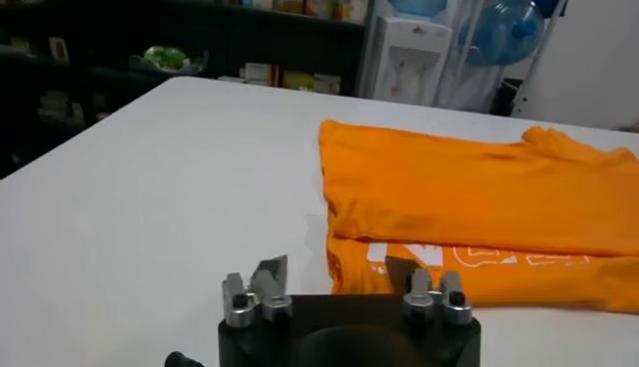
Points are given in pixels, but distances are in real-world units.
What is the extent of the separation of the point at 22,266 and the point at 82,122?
207.8cm

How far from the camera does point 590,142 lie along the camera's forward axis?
1.877ft

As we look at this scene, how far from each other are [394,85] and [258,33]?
804 millimetres

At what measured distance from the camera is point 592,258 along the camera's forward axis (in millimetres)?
282

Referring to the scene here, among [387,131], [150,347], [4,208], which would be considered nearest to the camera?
[150,347]

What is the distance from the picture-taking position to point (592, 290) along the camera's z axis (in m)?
0.25

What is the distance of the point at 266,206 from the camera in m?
0.30

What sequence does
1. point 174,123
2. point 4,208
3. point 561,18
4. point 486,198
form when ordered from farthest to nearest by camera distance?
point 561,18, point 174,123, point 486,198, point 4,208

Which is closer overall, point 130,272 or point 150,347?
point 150,347

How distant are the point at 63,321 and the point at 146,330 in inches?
1.82

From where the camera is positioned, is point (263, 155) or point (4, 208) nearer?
point (4, 208)

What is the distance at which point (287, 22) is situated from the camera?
1.74 metres

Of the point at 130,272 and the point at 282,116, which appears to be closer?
the point at 130,272

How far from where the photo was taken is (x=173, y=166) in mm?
337

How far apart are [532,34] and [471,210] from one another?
1.37 meters

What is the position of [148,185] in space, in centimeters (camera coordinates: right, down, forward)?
(-15.8, -0.3, 30.3)

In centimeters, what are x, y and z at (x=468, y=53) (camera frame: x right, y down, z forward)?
(72.2, -65.7, 158.6)

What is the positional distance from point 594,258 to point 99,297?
38.1cm

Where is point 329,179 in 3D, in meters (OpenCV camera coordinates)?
(0.011, -0.010, 0.343)

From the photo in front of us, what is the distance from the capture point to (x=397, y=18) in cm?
147.5

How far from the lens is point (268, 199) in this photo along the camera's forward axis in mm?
306

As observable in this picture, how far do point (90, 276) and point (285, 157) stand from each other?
8.80 inches

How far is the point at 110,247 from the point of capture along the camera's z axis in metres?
0.23
